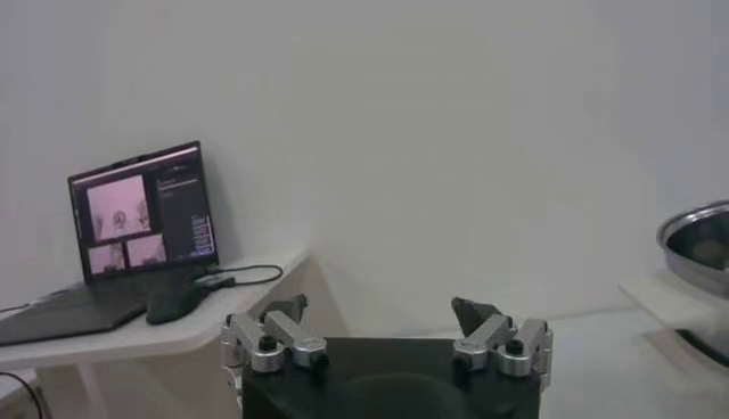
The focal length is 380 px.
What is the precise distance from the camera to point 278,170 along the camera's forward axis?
2.445 feet

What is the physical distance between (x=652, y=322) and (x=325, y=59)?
2.288 feet

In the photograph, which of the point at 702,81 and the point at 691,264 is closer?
the point at 691,264

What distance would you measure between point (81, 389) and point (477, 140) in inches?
40.77

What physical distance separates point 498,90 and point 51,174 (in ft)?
3.33

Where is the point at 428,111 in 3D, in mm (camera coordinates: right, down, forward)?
(110, -177, 662)

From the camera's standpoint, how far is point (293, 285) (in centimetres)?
77.0

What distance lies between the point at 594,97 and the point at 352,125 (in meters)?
0.41

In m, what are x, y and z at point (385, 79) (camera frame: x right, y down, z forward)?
(0.035, -0.237, 0.672)

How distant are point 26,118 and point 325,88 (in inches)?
29.46

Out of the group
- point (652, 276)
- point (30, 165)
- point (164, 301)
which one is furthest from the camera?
point (30, 165)

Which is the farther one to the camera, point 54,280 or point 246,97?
point 54,280

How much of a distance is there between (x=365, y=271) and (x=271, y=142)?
313 mm

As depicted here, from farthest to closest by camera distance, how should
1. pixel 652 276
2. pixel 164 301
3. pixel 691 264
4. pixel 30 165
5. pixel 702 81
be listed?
pixel 30 165, pixel 702 81, pixel 164 301, pixel 652 276, pixel 691 264

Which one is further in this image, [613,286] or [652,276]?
[613,286]

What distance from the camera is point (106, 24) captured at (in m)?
0.79

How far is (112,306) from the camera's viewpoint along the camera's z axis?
591mm

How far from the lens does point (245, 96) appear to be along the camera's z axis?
0.74 metres

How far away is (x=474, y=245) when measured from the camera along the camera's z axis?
0.67 m

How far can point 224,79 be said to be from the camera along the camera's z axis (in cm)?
74.7

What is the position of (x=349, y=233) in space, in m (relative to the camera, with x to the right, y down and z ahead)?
(-0.033, 0.044, 0.727)

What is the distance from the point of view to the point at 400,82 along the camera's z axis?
2.188 ft

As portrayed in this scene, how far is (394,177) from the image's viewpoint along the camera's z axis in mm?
691
